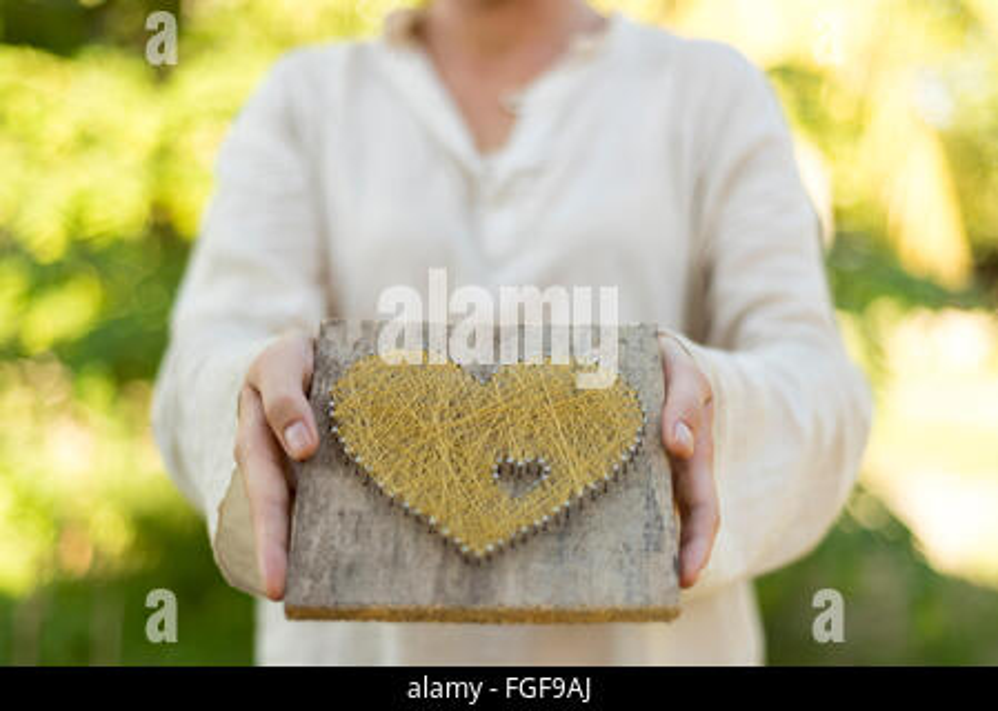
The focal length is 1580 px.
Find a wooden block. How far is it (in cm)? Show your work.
Pixel: (499, 587)
Endpoints: (294, 529), (676, 538)
Size in pixels = √((676 − 294)² + (538 − 529)²) = 382 px
Real size ≈ 19.0 cm
Distance = focal length × real size / size in pixels = 1580 × 19.0 / 382 = 78.6 cm
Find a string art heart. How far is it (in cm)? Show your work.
Pixel: (485, 443)
Endpoints: (334, 432), (636, 452)
Size in pixels = √((636 − 334)² + (452 − 432)²) = 303 px
Real size ≈ 15.9 cm
Distance = focal length × real size / size in pixels = 1580 × 15.9 / 303 = 82.9 cm
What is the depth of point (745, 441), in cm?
92.2
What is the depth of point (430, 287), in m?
1.02
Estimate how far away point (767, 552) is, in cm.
95.4
